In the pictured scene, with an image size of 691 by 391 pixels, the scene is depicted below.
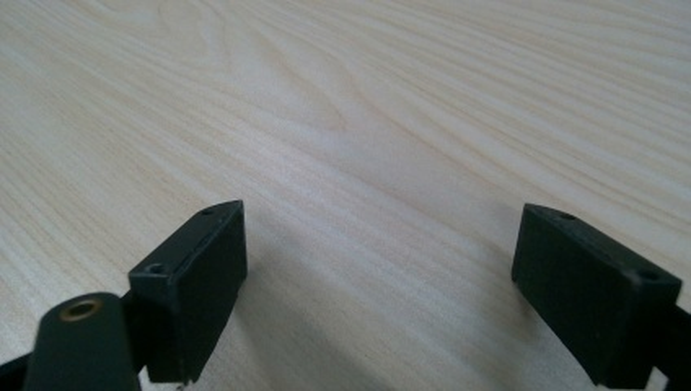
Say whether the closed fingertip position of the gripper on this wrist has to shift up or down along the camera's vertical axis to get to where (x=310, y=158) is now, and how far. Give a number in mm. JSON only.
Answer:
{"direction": "up", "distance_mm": 19}

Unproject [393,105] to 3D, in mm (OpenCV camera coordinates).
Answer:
(19, -34, 135)

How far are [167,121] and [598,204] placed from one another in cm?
15.3

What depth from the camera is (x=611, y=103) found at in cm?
13.6

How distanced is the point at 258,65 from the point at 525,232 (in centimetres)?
11.8

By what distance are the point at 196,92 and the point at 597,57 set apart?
0.544 feet

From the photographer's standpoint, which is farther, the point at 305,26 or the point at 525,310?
the point at 305,26

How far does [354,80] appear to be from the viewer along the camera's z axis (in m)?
0.142

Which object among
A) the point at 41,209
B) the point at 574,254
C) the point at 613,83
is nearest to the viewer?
the point at 574,254

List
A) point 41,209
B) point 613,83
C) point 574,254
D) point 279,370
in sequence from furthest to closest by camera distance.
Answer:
point 613,83 → point 41,209 → point 279,370 → point 574,254

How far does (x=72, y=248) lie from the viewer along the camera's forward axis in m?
0.107

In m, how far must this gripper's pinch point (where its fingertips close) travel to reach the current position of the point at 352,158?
0.023

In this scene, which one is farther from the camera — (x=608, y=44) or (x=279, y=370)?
(x=608, y=44)

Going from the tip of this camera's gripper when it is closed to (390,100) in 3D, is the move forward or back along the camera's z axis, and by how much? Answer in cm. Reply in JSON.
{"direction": "forward", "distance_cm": 2.4}

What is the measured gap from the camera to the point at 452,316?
3.82 inches

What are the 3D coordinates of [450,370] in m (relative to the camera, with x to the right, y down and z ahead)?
(0.027, 0.045, 0.090)

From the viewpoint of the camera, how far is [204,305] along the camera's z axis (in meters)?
0.068

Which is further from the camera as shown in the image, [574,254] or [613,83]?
[613,83]

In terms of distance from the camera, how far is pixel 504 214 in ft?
0.369

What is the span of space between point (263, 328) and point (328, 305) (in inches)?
0.73

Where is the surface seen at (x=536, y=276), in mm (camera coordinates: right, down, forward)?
(44, 18, 80)

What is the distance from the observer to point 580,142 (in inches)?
4.98

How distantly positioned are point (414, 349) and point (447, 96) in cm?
9.3

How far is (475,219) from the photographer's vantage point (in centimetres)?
11.2

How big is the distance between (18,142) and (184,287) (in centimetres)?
11.7

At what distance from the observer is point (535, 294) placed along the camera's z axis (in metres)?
0.084

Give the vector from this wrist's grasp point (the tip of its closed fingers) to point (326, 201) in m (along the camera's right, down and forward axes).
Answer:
(-0.015, -0.005, 0.002)
